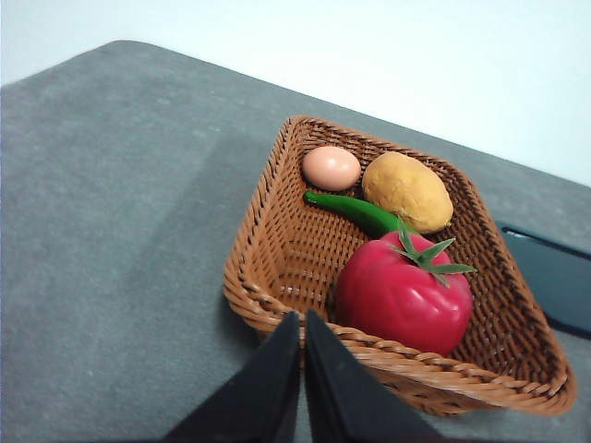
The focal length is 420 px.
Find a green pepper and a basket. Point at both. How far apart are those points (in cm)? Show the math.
Green pepper: pixel (376, 221), depth ≈ 35.8 cm
Basket: pixel (292, 248), depth ≈ 32.9 cm
Offset in the image plane ≈ 7.4 cm
Depth offset = 35.8 − 32.9 = 2.9 cm
Distance = √(offset in the image plane² + depth offset²) = √(7.4² + 2.9²) = 7.9 cm
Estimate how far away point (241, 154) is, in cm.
45.1
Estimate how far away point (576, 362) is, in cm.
34.3
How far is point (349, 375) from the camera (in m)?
0.085
